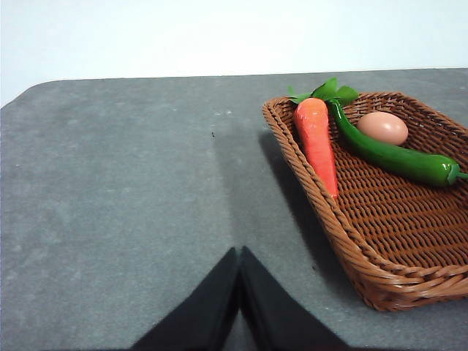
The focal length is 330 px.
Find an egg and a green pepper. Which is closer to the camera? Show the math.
Egg: pixel (383, 127), depth ≈ 39.6 cm
Green pepper: pixel (395, 157), depth ≈ 35.7 cm
Comparison: 35.7 < 39.6
Closer: green pepper
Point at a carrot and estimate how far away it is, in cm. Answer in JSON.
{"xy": [317, 139], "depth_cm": 36.3}
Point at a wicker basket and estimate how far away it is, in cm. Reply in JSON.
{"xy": [344, 241], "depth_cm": 21.1}
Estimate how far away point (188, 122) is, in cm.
52.0
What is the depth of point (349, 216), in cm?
31.1
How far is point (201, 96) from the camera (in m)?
0.62
